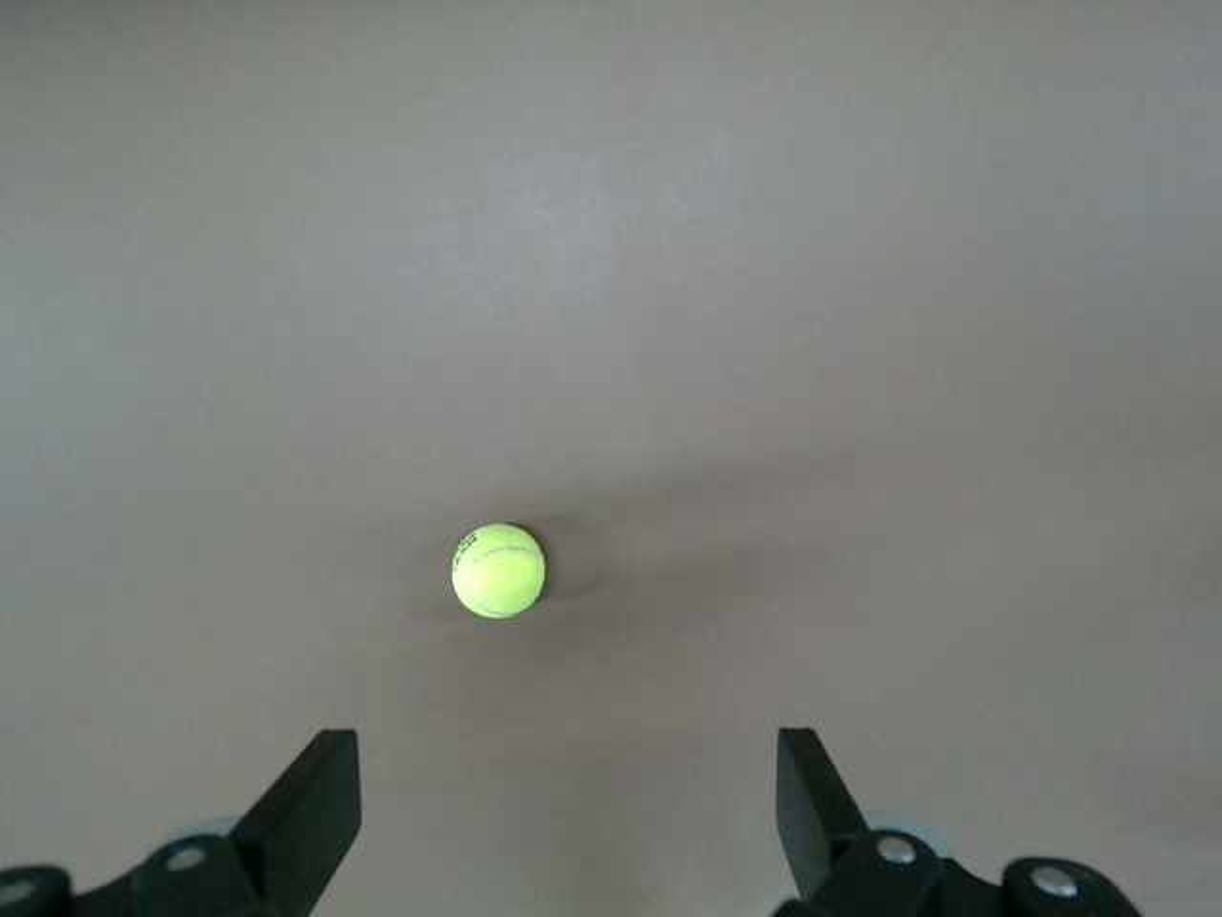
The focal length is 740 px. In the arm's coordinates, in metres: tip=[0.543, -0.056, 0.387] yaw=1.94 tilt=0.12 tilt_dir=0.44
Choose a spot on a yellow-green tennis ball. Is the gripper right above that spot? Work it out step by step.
Yellow-green tennis ball: pixel (499, 568)
Where the gripper would land: (598, 443)
Gap right in the image ≈ -0.067 m
Gap up in the image ≈ -0.073 m
Image right, in the arm's axes = (cos(yaw), sin(yaw)) = (cos(1.94), sin(1.94)) = (-0.361, 0.933)
Image up, in the arm's axes = (-sin(yaw), cos(yaw)) = (-0.933, -0.361)
Move = gap right × image right + gap up × image up = -0.067 × (-0.361, 0.933) + (-0.073) × (-0.933, -0.361) = (0.092, -0.036) m
Target = tip + move = (0.543, -0.056) + (0.092, -0.036) = (0.635, -0.092) m
Length of the move = √(0.092² + (-0.036)²) = 0.099 m
Lined up (within 0.02 m)? 0.099 ≥ 0.02, so no
